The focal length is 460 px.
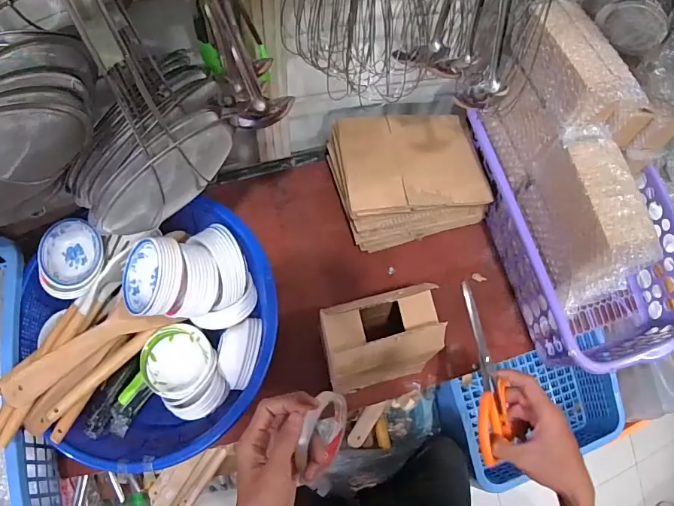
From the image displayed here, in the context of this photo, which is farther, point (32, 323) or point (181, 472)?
point (181, 472)

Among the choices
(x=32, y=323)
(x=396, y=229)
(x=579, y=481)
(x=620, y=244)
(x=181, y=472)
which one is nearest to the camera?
(x=579, y=481)

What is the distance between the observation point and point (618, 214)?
0.440 m

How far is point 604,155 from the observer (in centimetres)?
46.7

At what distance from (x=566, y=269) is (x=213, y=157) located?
424mm

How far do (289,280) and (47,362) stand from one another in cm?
37.6

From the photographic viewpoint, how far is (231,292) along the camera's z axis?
1.681ft

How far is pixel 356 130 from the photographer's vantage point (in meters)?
0.667

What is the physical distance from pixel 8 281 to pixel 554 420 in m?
0.641

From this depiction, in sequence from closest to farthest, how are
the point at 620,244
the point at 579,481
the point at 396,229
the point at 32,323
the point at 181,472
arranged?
1. the point at 579,481
2. the point at 620,244
3. the point at 32,323
4. the point at 396,229
5. the point at 181,472

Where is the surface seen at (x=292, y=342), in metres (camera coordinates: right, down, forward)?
(-0.067, 0.135, 0.691)

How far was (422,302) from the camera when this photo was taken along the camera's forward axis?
53.2 centimetres

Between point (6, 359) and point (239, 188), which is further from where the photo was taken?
point (239, 188)

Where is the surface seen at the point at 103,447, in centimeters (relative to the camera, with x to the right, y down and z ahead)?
(-28.4, 22.7, 47.1)

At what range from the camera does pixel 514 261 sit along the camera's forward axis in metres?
0.651

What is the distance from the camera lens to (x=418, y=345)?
49.5cm

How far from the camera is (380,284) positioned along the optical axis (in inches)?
26.90

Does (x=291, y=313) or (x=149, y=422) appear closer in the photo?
(x=149, y=422)

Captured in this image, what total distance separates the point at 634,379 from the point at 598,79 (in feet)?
3.133

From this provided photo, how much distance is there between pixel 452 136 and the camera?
2.191 ft

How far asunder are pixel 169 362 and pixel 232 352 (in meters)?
0.082

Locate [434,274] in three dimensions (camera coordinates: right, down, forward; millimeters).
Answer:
(146, 31, 681)

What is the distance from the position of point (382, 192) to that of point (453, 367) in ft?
0.868
